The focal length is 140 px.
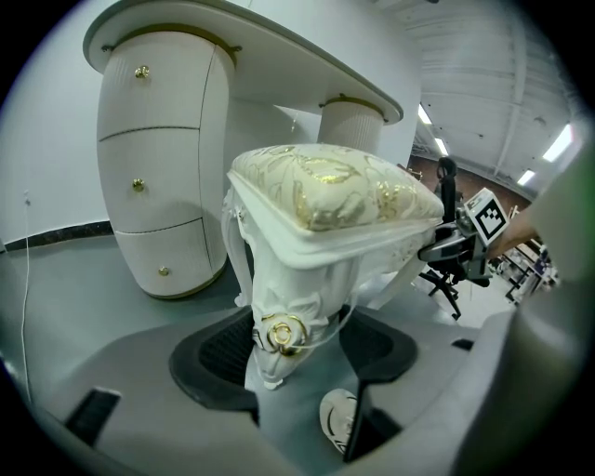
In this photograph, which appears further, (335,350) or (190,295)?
(190,295)

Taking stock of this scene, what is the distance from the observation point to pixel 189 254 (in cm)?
43.1

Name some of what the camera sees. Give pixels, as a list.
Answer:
- carved leg (284, 316)
- white dressing table (159, 140)

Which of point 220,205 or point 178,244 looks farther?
point 220,205

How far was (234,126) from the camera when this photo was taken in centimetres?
67.6

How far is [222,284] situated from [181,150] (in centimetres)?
45.9

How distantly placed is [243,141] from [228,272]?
0.78 meters

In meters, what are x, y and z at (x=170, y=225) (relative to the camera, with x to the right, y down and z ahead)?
(-0.392, -0.042, 0.349)

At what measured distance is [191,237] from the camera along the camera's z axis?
1.371 feet

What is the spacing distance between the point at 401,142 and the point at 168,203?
6.959 feet

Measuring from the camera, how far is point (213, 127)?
345mm

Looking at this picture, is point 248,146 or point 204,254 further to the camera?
point 248,146

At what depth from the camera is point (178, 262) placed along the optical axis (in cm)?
40.8

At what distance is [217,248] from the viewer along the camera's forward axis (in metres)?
0.56

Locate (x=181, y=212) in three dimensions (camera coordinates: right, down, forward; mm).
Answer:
(-358, -83, 361)

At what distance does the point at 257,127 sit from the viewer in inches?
28.89

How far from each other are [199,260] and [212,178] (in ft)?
1.03

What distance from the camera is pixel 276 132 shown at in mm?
793
